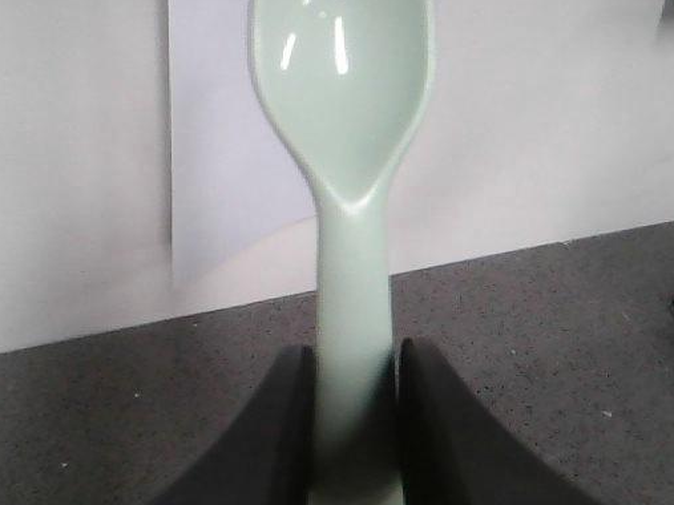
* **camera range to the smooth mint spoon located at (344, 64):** 117 millimetres
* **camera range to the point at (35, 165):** 431 millimetres
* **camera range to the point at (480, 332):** 613 millimetres
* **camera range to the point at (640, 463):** 537 millimetres
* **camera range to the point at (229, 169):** 438 millimetres
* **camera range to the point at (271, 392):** 96 millimetres
